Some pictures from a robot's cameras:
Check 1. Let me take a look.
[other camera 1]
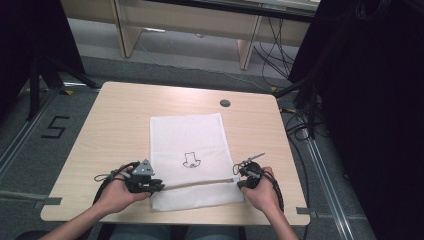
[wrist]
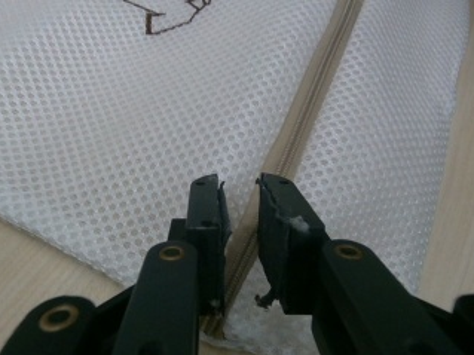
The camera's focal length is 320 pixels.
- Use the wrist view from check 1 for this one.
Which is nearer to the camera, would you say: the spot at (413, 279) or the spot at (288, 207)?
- The spot at (288, 207).
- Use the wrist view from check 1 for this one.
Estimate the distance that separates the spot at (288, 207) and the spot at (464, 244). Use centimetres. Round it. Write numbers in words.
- Eleven centimetres.
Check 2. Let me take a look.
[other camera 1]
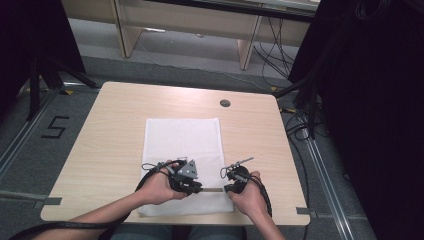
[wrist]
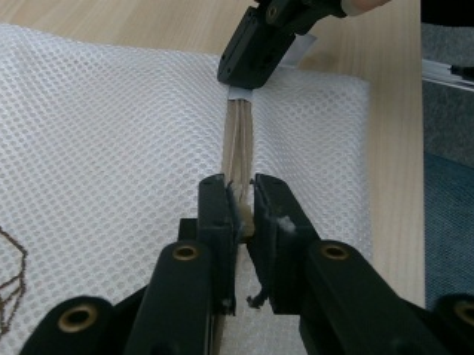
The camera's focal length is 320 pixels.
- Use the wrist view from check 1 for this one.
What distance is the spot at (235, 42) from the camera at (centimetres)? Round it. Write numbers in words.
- Seventeen centimetres.
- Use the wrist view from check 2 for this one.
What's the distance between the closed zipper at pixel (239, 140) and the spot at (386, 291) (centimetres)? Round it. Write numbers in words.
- Eleven centimetres.
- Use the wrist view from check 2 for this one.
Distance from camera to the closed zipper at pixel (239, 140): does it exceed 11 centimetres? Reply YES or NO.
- YES.
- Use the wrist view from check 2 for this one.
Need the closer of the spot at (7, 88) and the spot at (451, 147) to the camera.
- The spot at (7, 88).
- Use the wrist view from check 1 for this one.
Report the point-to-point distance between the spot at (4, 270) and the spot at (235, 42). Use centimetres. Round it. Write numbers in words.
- Fourteen centimetres.
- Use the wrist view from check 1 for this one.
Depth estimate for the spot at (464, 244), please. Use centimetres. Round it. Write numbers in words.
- Fourteen centimetres.
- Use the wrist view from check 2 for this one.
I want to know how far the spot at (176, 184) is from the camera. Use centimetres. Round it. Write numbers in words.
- Sixteen centimetres.
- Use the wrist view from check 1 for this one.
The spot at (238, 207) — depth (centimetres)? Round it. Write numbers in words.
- Eleven centimetres.
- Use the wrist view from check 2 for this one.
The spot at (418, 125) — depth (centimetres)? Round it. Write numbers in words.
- Nineteen centimetres.
